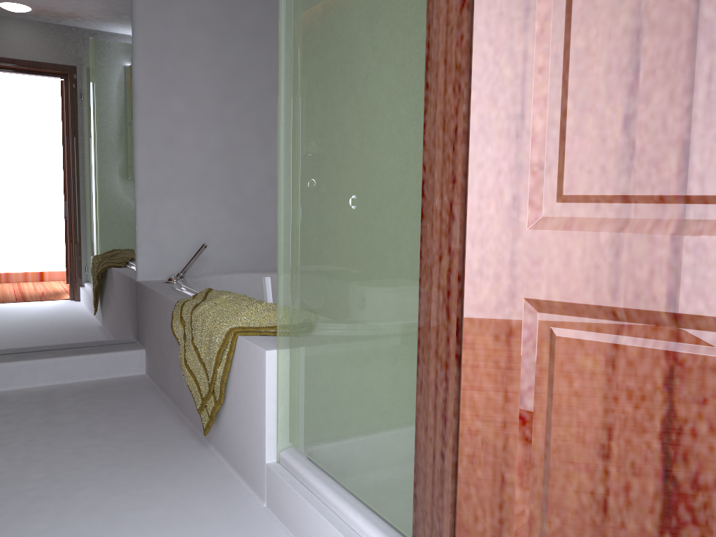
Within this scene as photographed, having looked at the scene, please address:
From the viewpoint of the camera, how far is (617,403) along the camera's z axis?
75cm

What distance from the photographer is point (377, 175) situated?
1.31 m

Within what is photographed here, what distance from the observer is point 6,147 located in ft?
9.42

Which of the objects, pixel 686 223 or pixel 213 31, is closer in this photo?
pixel 686 223

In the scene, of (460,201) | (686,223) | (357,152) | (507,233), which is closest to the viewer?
(686,223)

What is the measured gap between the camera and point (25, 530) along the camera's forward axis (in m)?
1.62

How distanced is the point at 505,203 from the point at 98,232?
2.74 meters

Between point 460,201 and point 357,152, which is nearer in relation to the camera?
point 460,201

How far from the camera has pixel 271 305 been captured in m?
2.09

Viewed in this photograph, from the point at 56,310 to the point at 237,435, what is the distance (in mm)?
1574

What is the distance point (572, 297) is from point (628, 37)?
31 centimetres

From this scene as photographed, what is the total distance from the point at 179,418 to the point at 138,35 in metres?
1.94

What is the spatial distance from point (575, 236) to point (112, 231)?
9.25 feet

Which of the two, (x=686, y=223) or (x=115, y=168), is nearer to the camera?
(x=686, y=223)

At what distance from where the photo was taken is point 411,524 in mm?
1248

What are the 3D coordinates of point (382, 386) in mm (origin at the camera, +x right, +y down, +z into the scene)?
(53, 251, 1322)

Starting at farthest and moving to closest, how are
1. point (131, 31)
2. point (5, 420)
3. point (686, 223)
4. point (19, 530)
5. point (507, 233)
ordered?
point (131, 31) > point (5, 420) > point (19, 530) > point (507, 233) > point (686, 223)

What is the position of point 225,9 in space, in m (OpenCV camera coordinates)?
(-0.71, -1.40, 3.35)

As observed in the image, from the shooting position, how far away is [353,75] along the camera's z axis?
1.38 metres

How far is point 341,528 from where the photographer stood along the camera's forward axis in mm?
1408

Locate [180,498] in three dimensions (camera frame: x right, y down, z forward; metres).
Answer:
(-0.52, 0.67, 1.81)

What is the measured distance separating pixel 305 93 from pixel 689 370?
3.83ft

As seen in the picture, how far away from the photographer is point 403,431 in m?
1.26
